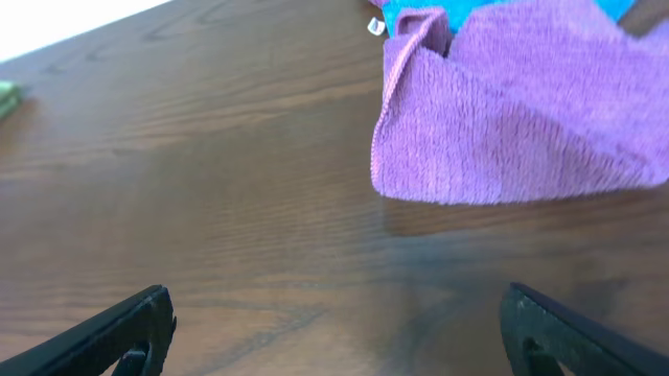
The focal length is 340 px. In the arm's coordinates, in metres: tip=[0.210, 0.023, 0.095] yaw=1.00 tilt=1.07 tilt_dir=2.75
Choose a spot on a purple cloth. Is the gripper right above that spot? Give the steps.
Purple cloth: at (524, 119)
Going straight down, the gripper lands at: (394, 363)
Gap right in the image: about 0.087 m
Gap up in the image: about 0.106 m
Image right, in the arm's axes = (cos(yaw), sin(yaw)) = (cos(1.00), sin(1.00)) = (0.540, 0.841)
Image up, in the arm's axes = (-sin(yaw), cos(yaw)) = (-0.841, 0.540)
Move = gap right * image right + gap up * image up = 0.087 * (0.540, 0.841) + 0.106 * (-0.841, 0.540) = (-0.042, 0.130) m
Goal = tip + move = (0.210, 0.023) + (-0.042, 0.130) = (0.168, 0.153) m
Distance to move = sqrt((-0.042)^2 + 0.130^2) = 0.137 m
Lined up (within 0.02 m)? 0.137 >= 0.02, so no
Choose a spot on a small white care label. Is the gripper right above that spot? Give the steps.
Small white care label: at (377, 25)
Going straight down, the gripper lands at: (394, 363)
Gap right in the image: about 0.015 m (measured in the arm's xy plane; from this camera angle, the point appears left of the landing spot)
Gap up in the image: about 0.307 m
Image right, in the arm's axes = (cos(yaw), sin(yaw)) = (cos(1.00), sin(1.00)) = (0.540, 0.841)
Image up, in the arm's axes = (-sin(yaw), cos(yaw)) = (-0.841, 0.540)
Move = gap right * image right + gap up * image up = 0.015 * (0.540, 0.841) + 0.307 * (-0.841, 0.540) = (-0.250, 0.178) m
Goal = tip + move = (0.210, 0.023) + (-0.250, 0.178) = (-0.040, 0.201) m
Distance to move = sqrt((-0.250)^2 + 0.178^2) = 0.307 m
Lined up (within 0.02 m)? 0.307 >= 0.02, so no
